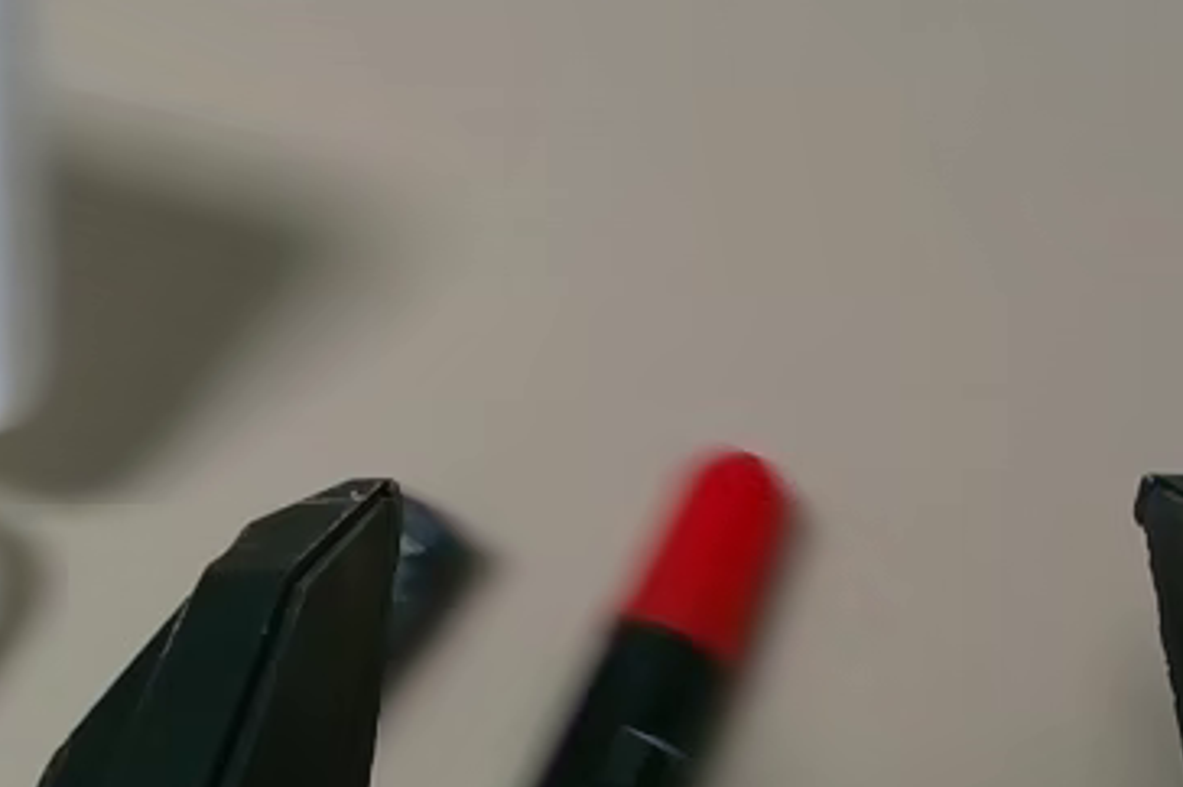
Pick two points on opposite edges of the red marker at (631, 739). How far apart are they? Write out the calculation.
Physical size ≈ 1.6 cm
Edge pixels: (575, 713), (687, 766)
Size in pixels = √((687 - 575)² + (766 - 713)²) = 124 px
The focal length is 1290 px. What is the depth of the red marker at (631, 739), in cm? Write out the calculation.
Depth = focal length × physical size / size in pixels = 1290 × 1.6 / 124 = 16.6 cm
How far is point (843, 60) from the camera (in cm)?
24.6
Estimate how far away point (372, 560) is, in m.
0.112
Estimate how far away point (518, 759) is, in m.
0.171
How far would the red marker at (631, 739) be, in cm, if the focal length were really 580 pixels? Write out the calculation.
Depth = focal length × physical size / size in pixels = 580 × 1.6 / 124 = 7.5 cm
